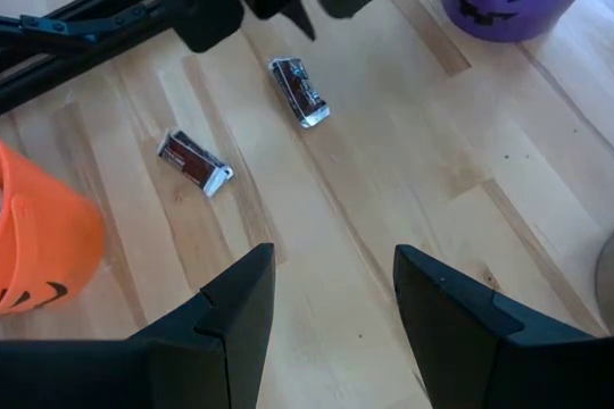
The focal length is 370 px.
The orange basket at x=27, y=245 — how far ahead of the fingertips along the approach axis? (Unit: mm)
112
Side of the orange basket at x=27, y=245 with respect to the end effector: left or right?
left
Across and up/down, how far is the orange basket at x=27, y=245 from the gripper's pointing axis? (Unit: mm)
188 to the left and 51 down
